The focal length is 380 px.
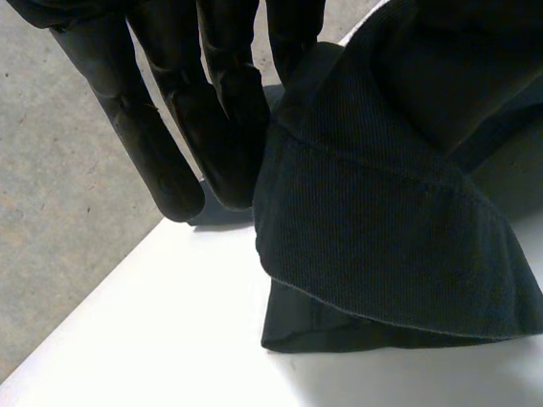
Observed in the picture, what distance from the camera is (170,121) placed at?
2.185 feet

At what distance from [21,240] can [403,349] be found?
0.624 m

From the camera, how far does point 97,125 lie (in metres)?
0.624

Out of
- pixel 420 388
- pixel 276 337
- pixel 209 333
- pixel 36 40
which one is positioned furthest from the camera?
pixel 36 40

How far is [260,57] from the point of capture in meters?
0.729

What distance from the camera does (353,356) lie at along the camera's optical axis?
187 millimetres

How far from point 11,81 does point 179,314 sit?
0.471 m

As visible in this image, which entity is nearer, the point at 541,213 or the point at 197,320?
the point at 541,213

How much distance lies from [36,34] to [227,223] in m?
0.436

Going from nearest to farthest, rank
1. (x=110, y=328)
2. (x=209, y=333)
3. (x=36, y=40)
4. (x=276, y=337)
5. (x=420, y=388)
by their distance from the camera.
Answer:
(x=420, y=388)
(x=276, y=337)
(x=209, y=333)
(x=110, y=328)
(x=36, y=40)

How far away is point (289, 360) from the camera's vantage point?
213mm

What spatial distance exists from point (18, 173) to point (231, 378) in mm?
531

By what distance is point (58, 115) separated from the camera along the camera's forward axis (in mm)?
599

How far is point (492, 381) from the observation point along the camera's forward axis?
0.457 feet

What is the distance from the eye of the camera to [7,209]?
0.585 m

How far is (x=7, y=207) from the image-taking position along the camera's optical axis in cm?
58.4

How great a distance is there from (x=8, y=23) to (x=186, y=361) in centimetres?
57.2

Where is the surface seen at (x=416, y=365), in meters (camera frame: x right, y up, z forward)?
(0.064, -0.072, 0.163)

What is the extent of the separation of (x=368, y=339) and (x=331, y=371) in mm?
25

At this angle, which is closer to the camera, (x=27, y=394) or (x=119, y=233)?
(x=27, y=394)

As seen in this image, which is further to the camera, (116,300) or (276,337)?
(116,300)

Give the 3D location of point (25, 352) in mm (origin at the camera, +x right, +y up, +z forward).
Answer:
(-404, -246, 616)

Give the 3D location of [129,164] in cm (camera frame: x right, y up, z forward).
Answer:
(-24.4, 6.7, 65.2)
